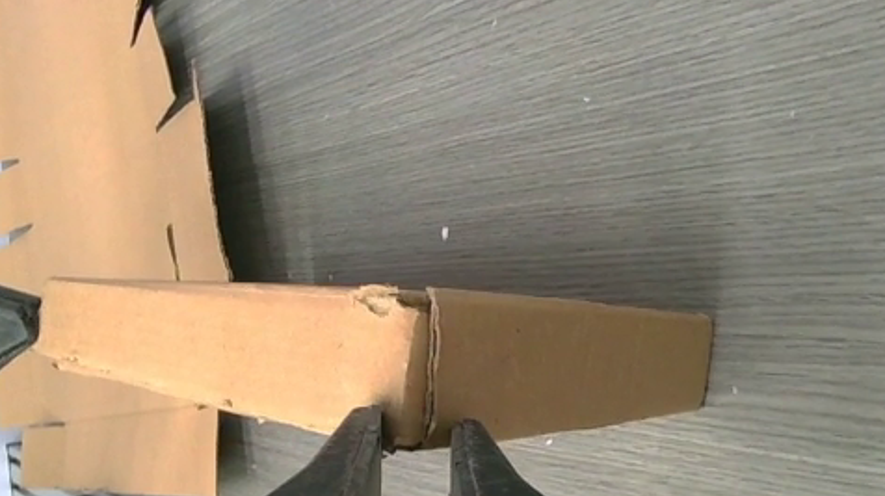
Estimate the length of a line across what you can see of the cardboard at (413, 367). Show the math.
Physical span ≈ 23.3 cm
Opposite edges: (38, 348), (706, 383)
Span in the image = √((706 − 38)² + (383 − 348)²) = 669 px
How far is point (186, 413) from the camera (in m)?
0.48
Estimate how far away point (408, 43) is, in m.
0.31
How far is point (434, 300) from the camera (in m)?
0.14
